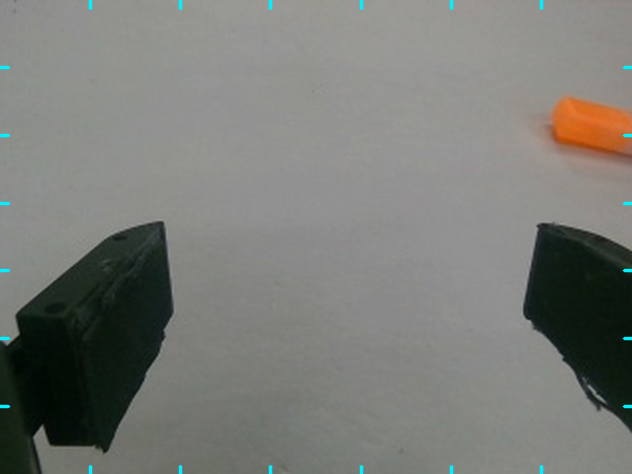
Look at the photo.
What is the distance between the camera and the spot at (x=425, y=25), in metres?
0.342 m

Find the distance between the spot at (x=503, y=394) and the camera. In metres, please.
0.144 m

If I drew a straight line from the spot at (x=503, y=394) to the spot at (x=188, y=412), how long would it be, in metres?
0.102 m

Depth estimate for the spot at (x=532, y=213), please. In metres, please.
0.206 m

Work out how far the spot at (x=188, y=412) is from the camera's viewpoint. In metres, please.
0.128 m

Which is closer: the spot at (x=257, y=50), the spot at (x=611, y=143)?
the spot at (x=611, y=143)

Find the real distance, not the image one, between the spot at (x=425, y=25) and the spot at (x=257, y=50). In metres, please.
0.146 m

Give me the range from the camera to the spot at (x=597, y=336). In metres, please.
0.080 m

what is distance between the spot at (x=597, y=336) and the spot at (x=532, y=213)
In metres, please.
0.139 m

